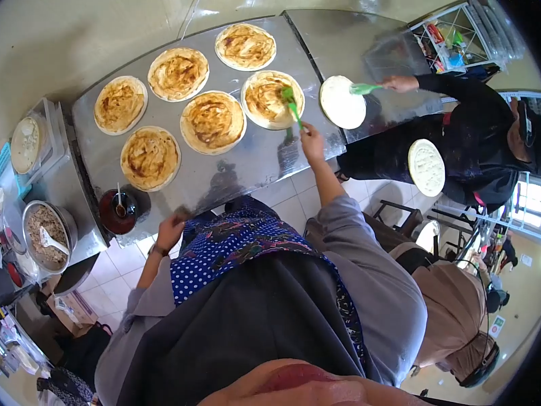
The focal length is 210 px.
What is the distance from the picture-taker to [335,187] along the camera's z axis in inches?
19.55

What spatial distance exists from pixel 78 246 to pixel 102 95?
0.530 m

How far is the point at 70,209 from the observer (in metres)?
0.446

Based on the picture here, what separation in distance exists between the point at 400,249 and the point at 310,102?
698 mm

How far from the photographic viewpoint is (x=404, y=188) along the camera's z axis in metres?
1.740

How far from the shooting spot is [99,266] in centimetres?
120.7

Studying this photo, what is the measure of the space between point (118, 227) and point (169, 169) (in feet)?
0.853

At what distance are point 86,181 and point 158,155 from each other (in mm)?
309

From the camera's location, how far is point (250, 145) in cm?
170.3

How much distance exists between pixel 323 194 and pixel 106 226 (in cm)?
67.0

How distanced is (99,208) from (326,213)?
2.234 ft

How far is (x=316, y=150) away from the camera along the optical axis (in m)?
0.519

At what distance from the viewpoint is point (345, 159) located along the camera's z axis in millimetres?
1515

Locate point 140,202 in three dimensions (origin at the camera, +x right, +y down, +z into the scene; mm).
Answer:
(-428, 0, 592)

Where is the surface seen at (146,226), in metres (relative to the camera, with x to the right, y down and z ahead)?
(-0.426, 0.084, 0.620)

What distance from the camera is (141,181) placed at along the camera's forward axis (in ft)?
1.787

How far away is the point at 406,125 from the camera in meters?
0.771

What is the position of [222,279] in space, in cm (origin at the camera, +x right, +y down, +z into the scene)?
(-5.0, 8.2, 20.6)
